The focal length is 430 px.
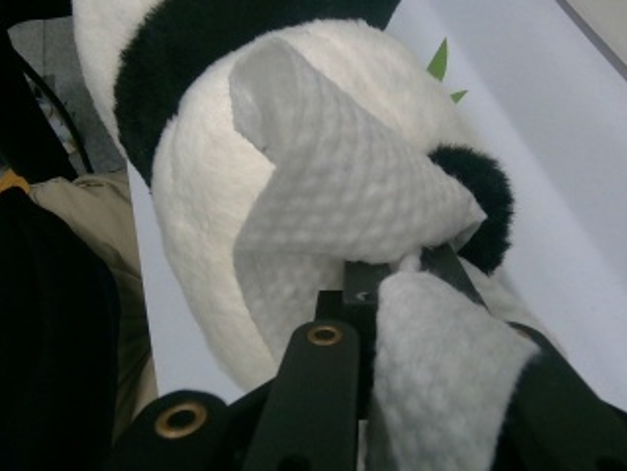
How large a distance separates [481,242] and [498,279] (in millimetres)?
101

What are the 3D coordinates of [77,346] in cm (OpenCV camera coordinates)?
(-16.3, 7.7, 31.0)

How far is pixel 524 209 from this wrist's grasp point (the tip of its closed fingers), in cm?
15.1

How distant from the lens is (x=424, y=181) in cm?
9.3

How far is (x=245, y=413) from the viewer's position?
0.065 m

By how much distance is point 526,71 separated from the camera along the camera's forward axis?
271mm

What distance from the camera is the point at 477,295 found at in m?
0.082

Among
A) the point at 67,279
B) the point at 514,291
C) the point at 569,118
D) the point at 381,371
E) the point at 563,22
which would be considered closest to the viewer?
the point at 381,371

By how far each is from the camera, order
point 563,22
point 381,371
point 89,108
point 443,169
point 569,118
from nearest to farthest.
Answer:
point 381,371 < point 443,169 < point 569,118 < point 563,22 < point 89,108

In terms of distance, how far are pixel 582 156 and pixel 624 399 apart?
13.4 centimetres

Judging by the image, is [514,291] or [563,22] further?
[563,22]

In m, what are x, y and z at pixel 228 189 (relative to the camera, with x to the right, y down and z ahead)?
(-0.020, -0.011, 0.104)

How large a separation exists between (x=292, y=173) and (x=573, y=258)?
18.4 centimetres

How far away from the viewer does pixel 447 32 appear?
0.299m

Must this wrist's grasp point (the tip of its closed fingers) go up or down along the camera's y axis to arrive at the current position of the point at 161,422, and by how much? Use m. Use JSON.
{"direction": "down", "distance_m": 0.018}

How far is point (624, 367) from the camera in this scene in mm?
180

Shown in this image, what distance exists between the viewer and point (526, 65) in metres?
0.273

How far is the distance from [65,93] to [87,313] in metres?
1.337

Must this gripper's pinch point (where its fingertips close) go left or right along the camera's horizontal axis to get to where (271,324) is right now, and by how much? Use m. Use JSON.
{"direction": "left", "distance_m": 0.029}

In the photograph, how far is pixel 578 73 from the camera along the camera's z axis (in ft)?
0.864

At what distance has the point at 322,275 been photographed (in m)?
0.100

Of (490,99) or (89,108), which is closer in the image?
(490,99)

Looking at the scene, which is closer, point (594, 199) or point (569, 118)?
point (594, 199)

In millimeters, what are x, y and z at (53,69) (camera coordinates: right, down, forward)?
(-849, -546, 1472)

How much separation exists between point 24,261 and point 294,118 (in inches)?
12.29

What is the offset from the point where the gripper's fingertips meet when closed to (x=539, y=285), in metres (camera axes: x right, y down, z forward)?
(0.095, 0.019, 0.093)
